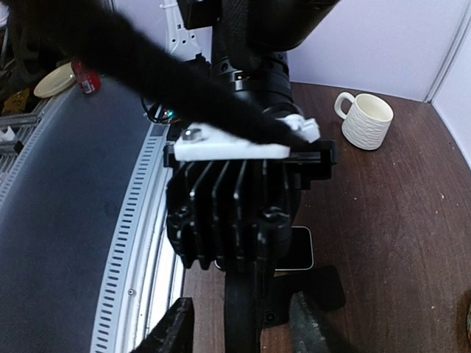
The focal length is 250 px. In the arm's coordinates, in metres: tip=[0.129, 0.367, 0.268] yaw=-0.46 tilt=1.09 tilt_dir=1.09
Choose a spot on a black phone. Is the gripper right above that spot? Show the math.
Black phone: pixel (299, 257)
Where the gripper would land: (243, 308)
Error right in the image ~ 0.096 m
Error up in the image ~ 0.109 m
Image right, in the arm's axes = (cos(yaw), sin(yaw)) = (cos(-0.46), sin(-0.46)) = (0.896, -0.444)
Image up, in the arm's axes = (-sin(yaw), cos(yaw)) = (0.444, 0.896)
Move = error right * image right + error up * image up = 0.096 * (0.896, -0.444) + 0.109 * (0.444, 0.896) = (0.134, 0.055) m
Goal = tip + move = (0.129, 0.367) + (0.134, 0.055) = (0.263, 0.422) m
Distance to move = sqrt(0.134**2 + 0.055**2) = 0.145 m
Lined up (within 0.02 m)? 0.145 >= 0.02, so no
